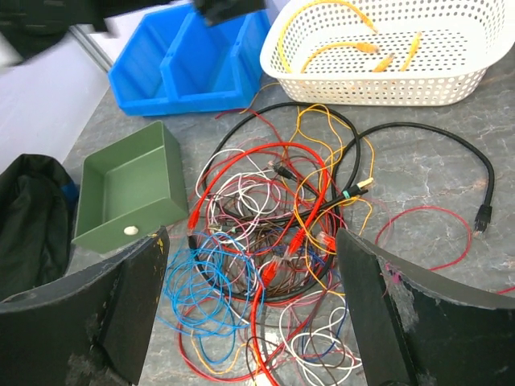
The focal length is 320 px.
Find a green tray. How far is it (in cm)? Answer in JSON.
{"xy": [133, 190], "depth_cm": 61.0}
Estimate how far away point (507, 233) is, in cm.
35.8
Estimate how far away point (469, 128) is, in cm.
43.6
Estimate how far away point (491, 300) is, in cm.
6.7
